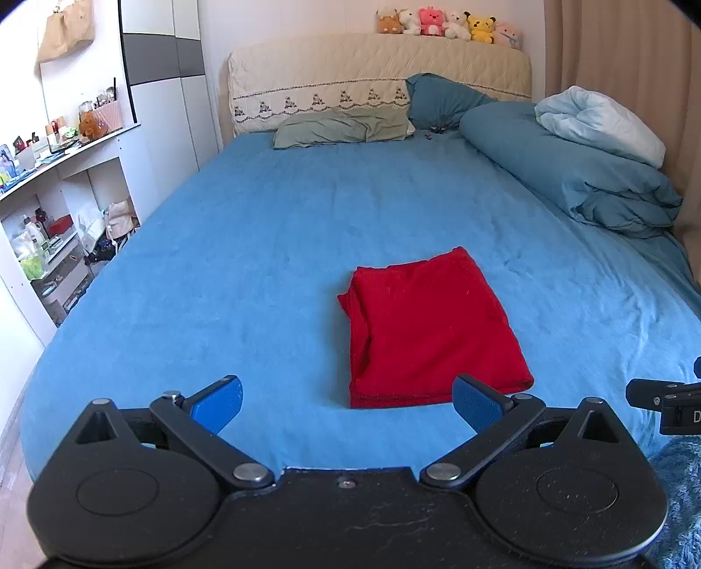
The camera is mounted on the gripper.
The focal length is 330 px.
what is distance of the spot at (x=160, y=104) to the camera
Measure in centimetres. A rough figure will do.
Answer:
109 centimetres
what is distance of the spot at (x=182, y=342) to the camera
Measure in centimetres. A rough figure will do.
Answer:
45 centimetres
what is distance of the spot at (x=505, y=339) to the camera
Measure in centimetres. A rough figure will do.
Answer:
41 centimetres
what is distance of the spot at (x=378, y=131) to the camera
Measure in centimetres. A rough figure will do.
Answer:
132 centimetres
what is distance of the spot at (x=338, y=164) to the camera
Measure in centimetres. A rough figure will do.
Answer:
110 centimetres
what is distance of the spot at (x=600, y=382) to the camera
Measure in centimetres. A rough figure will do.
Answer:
33 centimetres
